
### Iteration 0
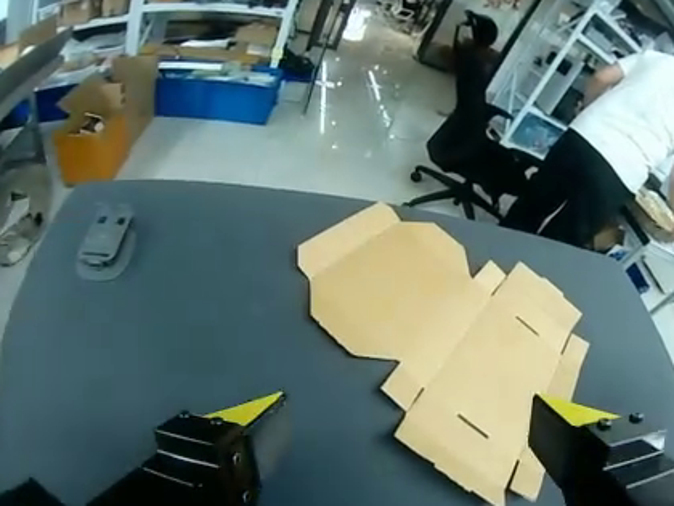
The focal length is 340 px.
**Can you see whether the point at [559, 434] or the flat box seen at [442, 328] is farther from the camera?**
the flat box seen at [442, 328]


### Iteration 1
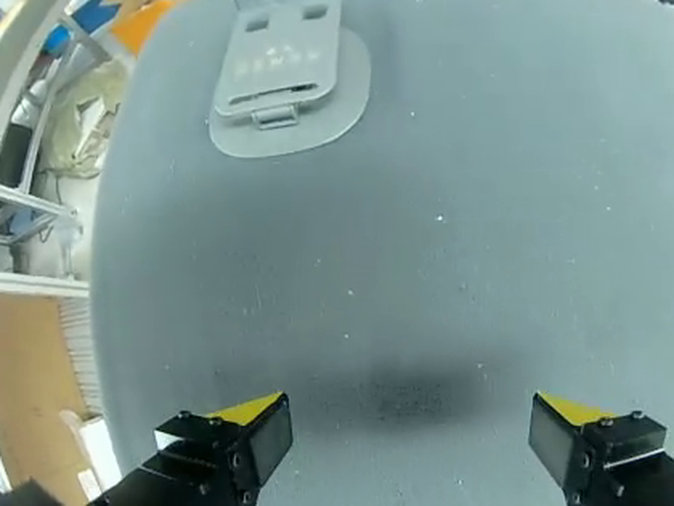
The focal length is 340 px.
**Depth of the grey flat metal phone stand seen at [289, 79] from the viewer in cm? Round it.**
14 centimetres

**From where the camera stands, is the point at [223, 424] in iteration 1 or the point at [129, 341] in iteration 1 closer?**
the point at [223, 424] in iteration 1


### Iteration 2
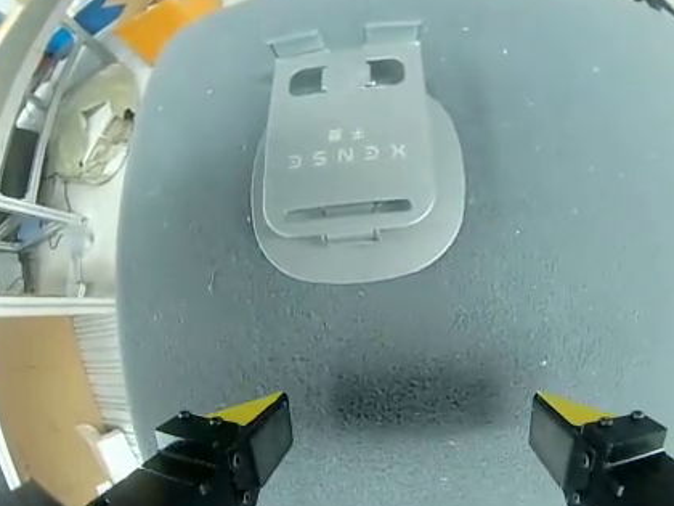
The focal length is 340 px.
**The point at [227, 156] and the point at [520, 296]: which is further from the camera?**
the point at [227, 156]

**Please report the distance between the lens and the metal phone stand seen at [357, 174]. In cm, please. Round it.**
11 centimetres

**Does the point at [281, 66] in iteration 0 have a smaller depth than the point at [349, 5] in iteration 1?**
no


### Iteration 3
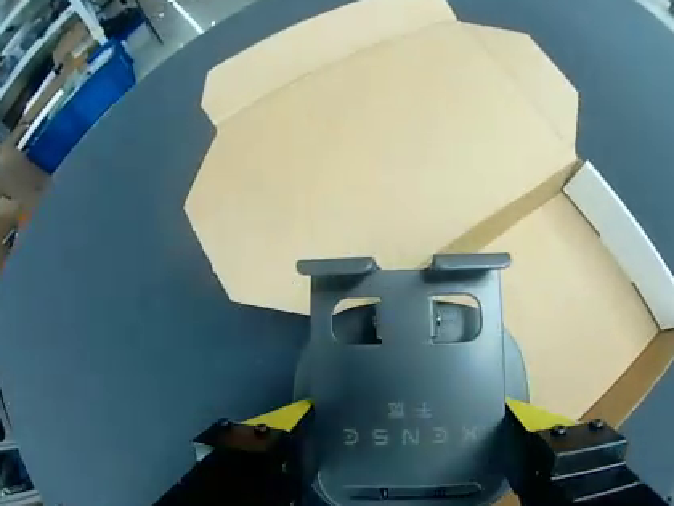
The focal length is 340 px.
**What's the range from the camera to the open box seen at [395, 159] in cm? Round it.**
19 centimetres

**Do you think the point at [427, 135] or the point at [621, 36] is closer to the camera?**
the point at [427, 135]

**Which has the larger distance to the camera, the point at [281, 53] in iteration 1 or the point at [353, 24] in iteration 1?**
the point at [353, 24] in iteration 1


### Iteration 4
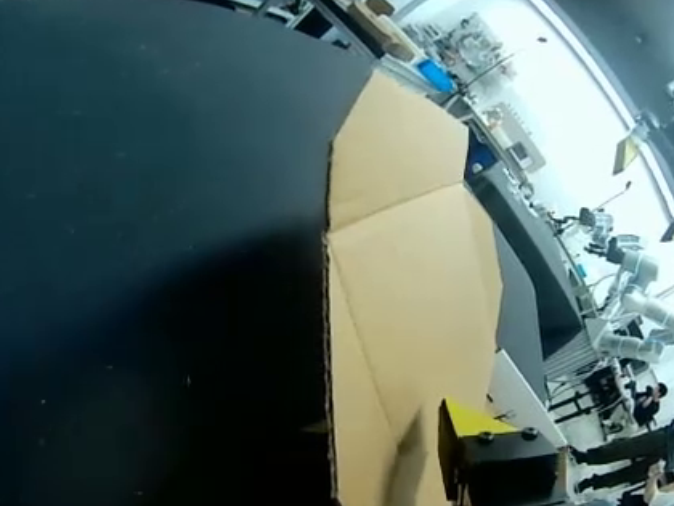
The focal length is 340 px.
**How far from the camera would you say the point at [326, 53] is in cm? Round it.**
52 centimetres

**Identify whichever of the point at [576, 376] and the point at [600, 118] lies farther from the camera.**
the point at [600, 118]

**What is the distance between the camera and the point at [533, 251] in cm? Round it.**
106 centimetres

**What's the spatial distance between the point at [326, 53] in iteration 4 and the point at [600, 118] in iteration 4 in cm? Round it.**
460 centimetres

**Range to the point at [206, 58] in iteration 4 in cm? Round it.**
26 centimetres

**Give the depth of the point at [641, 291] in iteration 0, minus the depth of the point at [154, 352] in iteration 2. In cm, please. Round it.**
137 centimetres

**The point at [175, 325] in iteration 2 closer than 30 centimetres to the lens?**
yes

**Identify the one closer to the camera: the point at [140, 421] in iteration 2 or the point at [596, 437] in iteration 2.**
the point at [596, 437] in iteration 2

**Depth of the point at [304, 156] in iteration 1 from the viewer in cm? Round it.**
15 centimetres

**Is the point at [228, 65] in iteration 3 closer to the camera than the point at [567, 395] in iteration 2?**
no

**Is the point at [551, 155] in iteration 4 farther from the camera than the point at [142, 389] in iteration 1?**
yes

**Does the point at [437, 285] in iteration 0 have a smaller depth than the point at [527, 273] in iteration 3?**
no

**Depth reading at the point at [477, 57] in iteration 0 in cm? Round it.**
117 centimetres

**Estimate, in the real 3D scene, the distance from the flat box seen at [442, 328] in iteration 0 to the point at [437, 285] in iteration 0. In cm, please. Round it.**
7 centimetres

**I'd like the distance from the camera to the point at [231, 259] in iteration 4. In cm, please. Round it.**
18 centimetres

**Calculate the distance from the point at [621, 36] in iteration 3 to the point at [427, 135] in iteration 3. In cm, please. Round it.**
39 centimetres

